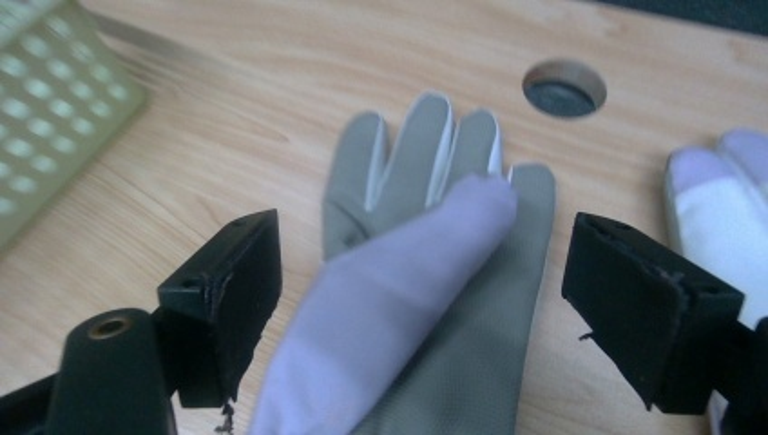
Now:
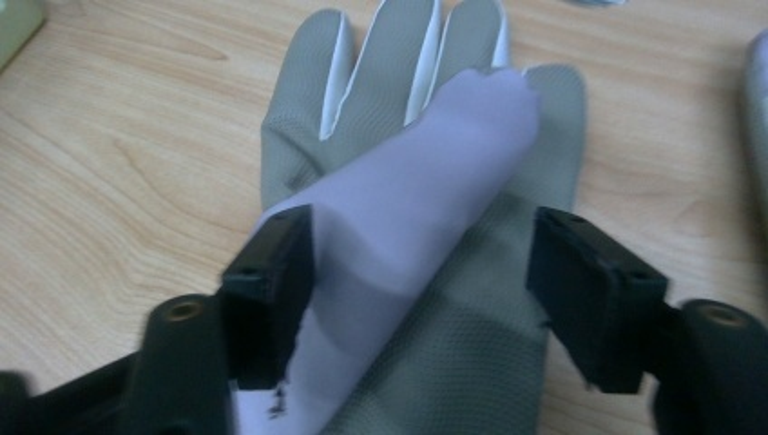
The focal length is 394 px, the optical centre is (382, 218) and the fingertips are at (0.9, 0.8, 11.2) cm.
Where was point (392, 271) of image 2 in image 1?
[419, 306]
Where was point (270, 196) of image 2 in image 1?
[331, 251]
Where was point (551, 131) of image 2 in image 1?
[529, 212]
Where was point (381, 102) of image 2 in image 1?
[409, 186]
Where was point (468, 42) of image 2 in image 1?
[472, 148]
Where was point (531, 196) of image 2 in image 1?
[514, 259]
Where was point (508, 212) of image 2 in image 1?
[497, 269]
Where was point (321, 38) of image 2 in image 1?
[365, 134]
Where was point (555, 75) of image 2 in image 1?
[534, 172]
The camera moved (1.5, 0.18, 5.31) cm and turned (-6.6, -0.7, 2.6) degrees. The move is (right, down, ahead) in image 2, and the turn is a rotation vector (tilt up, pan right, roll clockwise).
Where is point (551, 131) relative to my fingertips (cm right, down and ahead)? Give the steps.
In image 1: (529, 212)
Lens distortion: small
Without the rotation = (529, 212) rotated by (6.6, 0.7, -2.6) degrees = (534, 159)
Disparity in y = 159 - 131 = 28 px
Pixels from centre = 159 - 218 = -59 px
Depth = (focal length * move down - pixels from centre * move ahead) / disparity = (394 * 0.18 - (-59) * 5.31) / 28 = (70.92 - (-313.29)) / 28 = 384.21 / 28 = 13.7 cm
Right of the camera = (x - centre x) * depth / focal length = (551 - 382) * 13.7 / 394 = 5.9 cm
Down from the camera = (y - centre y) * depth / focal length = (131 - 218) * 13.7 / 394 = -3.0 cm
Offset = (right, down, depth) - fingertips = (5.9, -3.0, 13.7) - (0.9, 0.8, 11.2) = (5.0, -3.8, 2.5) cm
Is that point where the fingertips would close? no
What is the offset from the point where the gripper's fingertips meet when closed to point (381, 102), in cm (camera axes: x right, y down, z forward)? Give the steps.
In image 1: (409, 186)
Lens distortion: small
Without the rotation = (409, 186) rotated by (6.6, 0.7, -2.6) degrees = (412, 138)
Disparity in y = 138 - 102 = 36 px
Pixels from centre = 138 - 218 = -80 px
Depth = (focal length * move down - pixels from centre * move ahead) / disparity = (394 * 0.18 - (-80) * 5.31) / 36 = (70.92 - (-424.8)) / 36 = 495.72 / 36 = 13.8 cm
Right of the camera = (x - centre x) * depth / focal length = (381 - 382) * 13.8 / 394 = 0.0 cm
Down from the camera = (y - centre y) * depth / focal length = (102 - 218) * 13.8 / 394 = -4.1 cm
Offset = (right, down, depth) - fingertips = (0.0, -4.1, 13.8) - (0.9, 0.8, 11.2) = (-0.9, -4.9, 2.6) cm
Is that point where the fingertips would close? no
